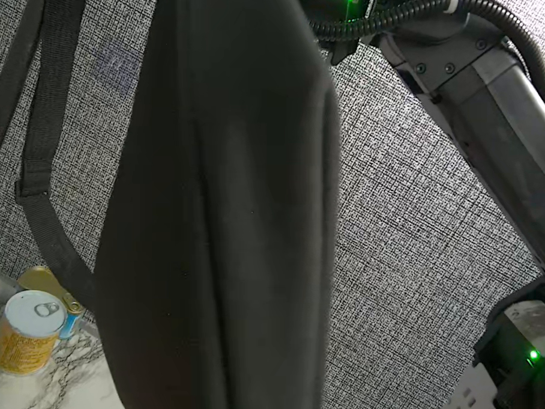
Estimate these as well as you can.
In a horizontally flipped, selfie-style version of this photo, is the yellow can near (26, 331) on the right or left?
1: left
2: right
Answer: 2
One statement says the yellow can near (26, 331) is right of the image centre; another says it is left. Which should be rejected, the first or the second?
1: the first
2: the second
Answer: 1
